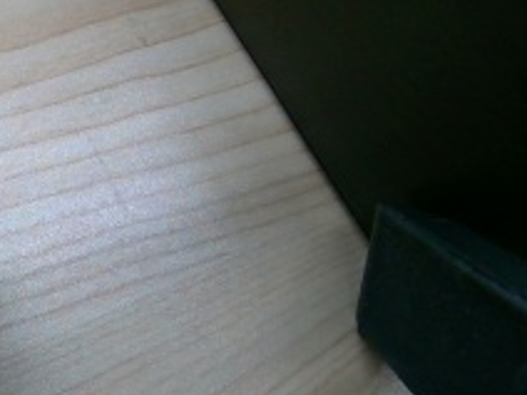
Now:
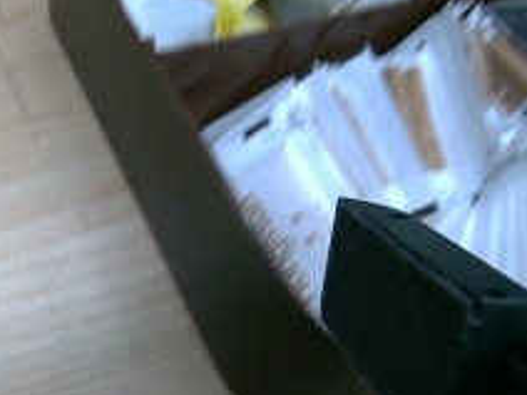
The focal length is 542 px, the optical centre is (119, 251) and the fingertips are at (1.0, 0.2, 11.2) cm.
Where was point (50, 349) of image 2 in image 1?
[101, 208]
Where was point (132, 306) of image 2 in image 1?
[222, 146]
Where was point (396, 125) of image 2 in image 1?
out of view
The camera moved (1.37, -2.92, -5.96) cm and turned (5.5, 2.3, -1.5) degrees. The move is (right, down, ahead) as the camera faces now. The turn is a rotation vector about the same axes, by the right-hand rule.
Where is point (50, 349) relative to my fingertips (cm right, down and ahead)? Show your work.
Match in image 1: (101, 208)
Lens distortion: small
Without the rotation = (101, 208) rotated by (-5.5, -2.3, 1.5) degrees = (80, 259)
Parallax in y = 259 − 349 = -90 px
Pixels from centre = 259 − 251 = 8 px
Depth = (focal length × move down − pixels from centre × move ahead) / parallax = (542 × (-2.92) − 8 × (-5.96)) / (-90) = (-1582.64 − (-47.68)) / (-90) = -1534.96 / (-90) = 17.1 cm
Right of the camera = (x − centre x) × depth / focal length = (50 − 119) × 17.1 / 542 = -2.2 cm
Down from the camera = (y − centre y) × depth / focal length = (349 − 251) × 17.1 / 542 = 3.1 cm
From the fingertips = (right, down, depth) − fingertips = (-2.2, 3.1, 17.1) − (1.0, 0.2, 11.2) = (-3.2, 2.9, 5.9) cm
Would closing now pinch that exact spot? no
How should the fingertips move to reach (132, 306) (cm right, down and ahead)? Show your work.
Match in image 1: (222, 146)
Lens distortion: small
Without the rotation = (222, 146) rotated by (-5.5, -2.3, 1.5) degrees = (200, 202)
Parallax in y = 202 − 306 = -104 px
Pixels from centre = 202 − 251 = -49 px
Depth = (focal length × move down − pixels from centre × move ahead) / parallax = (542 × (-2.92) − (-49) × (-5.96)) / (-104) = (-1582.64 − 292.04) / (-104) = -1874.68 / (-104) = 18.0 cm
Right of the camera = (x − centre x) × depth / focal length = (132 − 119) × 18.0 / 542 = 0.4 cm
Down from the camera = (y − centre y) × depth / focal length = (306 − 251) × 18.0 / 542 = 1.8 cm
From the fingertips = (right, down, depth) − fingertips = (0.4, 1.8, 18.0) − (1.0, 0.2, 11.2) = (-0.6, 1.6, 6.8) cm
Would closing now pinch that exact spot? no
